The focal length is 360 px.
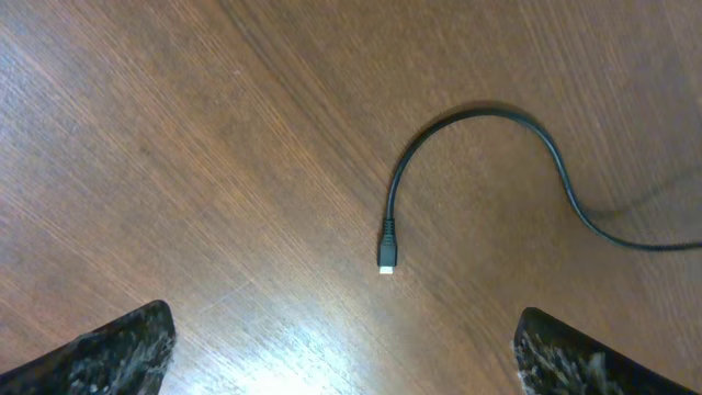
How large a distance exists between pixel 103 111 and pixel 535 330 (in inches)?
10.06

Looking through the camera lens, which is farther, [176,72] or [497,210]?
[497,210]

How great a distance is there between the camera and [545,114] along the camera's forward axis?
0.277m

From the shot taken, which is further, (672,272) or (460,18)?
(672,272)

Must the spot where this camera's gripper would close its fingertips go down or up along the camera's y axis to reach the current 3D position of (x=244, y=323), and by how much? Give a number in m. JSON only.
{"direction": "down", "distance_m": 0.064}

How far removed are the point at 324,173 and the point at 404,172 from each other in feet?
0.198

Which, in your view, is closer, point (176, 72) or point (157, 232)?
point (176, 72)

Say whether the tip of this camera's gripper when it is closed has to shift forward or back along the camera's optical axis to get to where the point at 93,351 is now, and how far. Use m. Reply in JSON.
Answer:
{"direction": "back", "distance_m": 0.030}

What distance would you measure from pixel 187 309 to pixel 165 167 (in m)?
0.109

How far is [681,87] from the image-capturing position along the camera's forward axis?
0.293 m

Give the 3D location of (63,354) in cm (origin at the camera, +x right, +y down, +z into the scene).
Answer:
(-5.3, 2.9, 6.4)

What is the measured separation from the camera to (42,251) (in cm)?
23.6

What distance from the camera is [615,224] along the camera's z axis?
0.319 metres

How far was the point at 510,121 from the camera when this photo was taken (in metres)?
0.273

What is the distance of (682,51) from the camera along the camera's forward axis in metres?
0.284

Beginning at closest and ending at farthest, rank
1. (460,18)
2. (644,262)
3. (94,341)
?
(94,341) → (460,18) → (644,262)

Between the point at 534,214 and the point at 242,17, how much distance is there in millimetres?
268

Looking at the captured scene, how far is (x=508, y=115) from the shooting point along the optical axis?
27.0 cm

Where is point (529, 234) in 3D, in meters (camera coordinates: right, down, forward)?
(0.152, 0.031, 0.304)

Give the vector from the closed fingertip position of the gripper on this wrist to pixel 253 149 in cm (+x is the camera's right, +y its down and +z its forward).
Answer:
(-6.6, -6.7, 14.8)

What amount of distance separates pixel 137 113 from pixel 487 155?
0.813 feet

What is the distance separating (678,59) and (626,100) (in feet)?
0.170

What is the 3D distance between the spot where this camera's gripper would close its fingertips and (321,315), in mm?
204

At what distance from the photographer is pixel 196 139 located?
0.770ft

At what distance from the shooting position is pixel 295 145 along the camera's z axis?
24.8 cm

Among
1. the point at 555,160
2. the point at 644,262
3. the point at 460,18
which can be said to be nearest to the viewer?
the point at 460,18

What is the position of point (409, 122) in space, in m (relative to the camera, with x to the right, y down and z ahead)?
(0.042, -0.055, 0.258)
